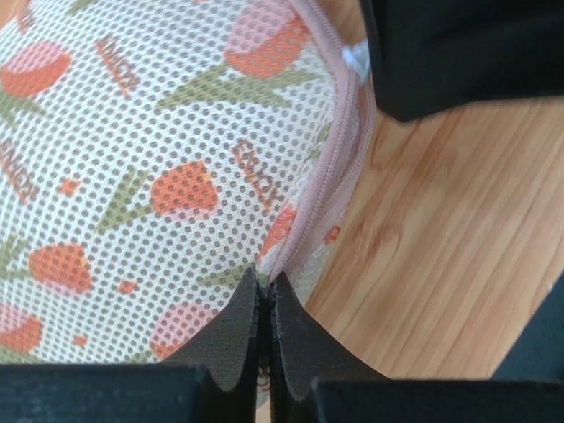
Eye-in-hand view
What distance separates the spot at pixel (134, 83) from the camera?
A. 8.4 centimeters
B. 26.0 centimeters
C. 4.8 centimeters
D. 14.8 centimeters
D
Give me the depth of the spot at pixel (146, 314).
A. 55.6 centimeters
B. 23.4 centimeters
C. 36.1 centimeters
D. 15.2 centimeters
D
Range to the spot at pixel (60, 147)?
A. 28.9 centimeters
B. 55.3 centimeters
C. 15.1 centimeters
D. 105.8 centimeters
C
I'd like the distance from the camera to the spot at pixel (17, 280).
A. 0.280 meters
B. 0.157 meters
B
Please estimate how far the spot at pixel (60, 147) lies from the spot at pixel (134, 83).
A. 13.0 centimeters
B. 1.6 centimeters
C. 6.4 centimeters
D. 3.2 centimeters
D
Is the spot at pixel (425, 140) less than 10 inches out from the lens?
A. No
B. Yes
B
